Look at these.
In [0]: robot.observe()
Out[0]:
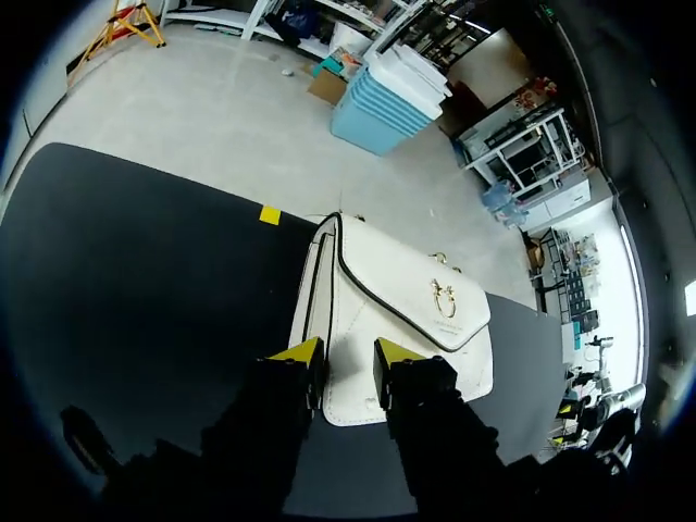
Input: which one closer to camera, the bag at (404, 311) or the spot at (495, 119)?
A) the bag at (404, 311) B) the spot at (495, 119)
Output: A) the bag at (404, 311)
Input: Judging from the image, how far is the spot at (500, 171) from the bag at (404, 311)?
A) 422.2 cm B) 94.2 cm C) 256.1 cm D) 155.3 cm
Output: A) 422.2 cm
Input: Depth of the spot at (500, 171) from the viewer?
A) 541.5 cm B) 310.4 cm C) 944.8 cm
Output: B) 310.4 cm
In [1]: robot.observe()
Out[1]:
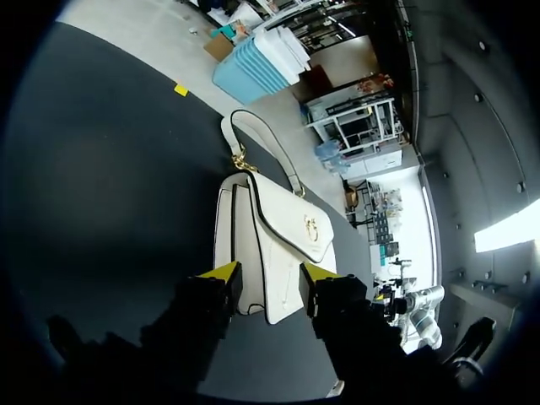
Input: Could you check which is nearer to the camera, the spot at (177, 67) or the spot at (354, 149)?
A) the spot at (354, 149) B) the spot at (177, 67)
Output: B) the spot at (177, 67)
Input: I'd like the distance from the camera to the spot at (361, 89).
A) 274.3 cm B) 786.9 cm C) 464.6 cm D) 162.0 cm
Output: A) 274.3 cm
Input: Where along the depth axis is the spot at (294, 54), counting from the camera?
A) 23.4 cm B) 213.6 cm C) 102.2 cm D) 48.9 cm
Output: C) 102.2 cm
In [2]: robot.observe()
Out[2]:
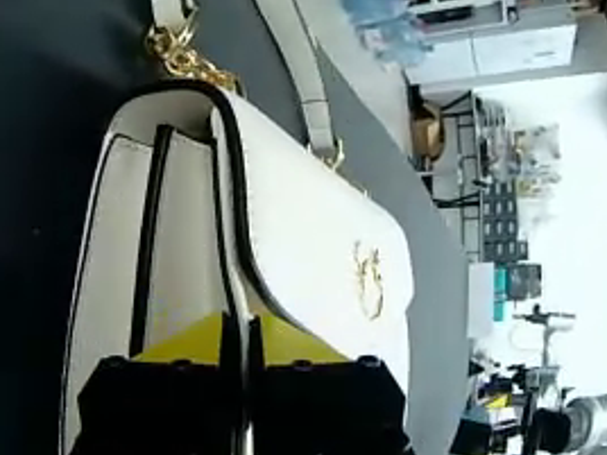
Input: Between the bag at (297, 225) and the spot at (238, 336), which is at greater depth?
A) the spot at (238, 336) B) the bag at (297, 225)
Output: B) the bag at (297, 225)
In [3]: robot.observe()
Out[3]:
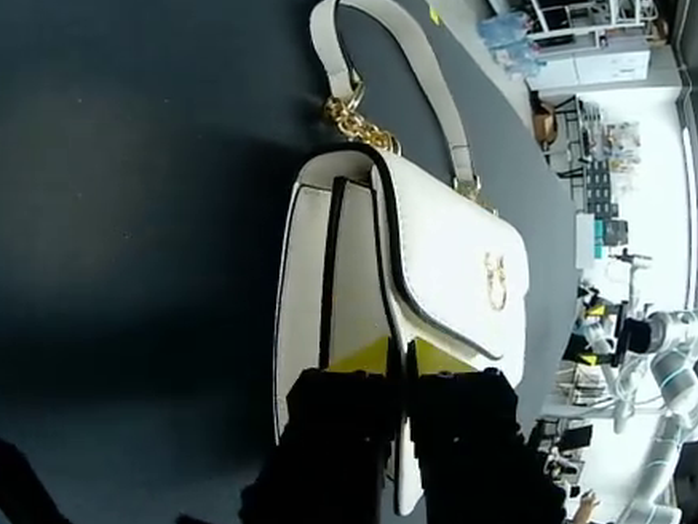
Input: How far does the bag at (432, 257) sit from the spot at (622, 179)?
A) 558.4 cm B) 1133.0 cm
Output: A) 558.4 cm
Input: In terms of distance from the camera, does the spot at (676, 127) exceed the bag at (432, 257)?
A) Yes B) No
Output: A) Yes
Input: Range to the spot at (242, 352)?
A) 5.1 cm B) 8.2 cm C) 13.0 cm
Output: C) 13.0 cm
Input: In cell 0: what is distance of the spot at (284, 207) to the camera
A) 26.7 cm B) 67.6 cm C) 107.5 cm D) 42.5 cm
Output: C) 107.5 cm
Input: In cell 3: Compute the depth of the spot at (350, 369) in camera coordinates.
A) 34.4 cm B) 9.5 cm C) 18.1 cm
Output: B) 9.5 cm
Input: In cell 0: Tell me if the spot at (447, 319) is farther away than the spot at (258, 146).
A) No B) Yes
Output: A) No
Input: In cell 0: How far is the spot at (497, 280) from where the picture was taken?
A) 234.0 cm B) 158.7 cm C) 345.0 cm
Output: A) 234.0 cm
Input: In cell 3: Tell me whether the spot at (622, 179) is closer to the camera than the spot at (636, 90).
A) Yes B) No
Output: B) No
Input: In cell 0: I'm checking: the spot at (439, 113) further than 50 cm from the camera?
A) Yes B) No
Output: A) Yes
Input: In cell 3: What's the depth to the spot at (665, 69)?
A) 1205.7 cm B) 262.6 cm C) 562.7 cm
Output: B) 262.6 cm
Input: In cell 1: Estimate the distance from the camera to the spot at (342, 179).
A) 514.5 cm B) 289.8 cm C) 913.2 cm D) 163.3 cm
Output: A) 514.5 cm
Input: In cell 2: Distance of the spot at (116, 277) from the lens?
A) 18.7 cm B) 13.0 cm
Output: B) 13.0 cm
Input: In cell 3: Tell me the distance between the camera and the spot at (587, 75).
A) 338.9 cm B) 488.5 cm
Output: A) 338.9 cm
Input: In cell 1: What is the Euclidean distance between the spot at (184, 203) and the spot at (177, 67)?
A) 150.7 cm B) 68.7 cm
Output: A) 150.7 cm
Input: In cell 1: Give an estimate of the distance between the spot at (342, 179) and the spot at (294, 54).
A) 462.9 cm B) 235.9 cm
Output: A) 462.9 cm
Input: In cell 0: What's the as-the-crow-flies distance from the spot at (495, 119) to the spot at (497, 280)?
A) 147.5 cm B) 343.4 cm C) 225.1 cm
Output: C) 225.1 cm
